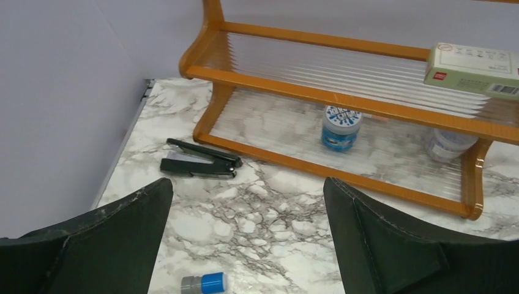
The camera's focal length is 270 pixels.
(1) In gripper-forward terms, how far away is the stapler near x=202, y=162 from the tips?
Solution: Around 9 inches forward.
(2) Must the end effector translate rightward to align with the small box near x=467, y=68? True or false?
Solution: true
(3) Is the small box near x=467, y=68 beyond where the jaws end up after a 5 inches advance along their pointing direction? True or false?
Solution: true
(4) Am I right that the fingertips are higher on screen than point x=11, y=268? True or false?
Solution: True.
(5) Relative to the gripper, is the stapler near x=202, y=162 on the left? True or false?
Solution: true
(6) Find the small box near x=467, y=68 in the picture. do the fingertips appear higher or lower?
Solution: In the picture, the fingertips appear lower than the small box near x=467, y=68.
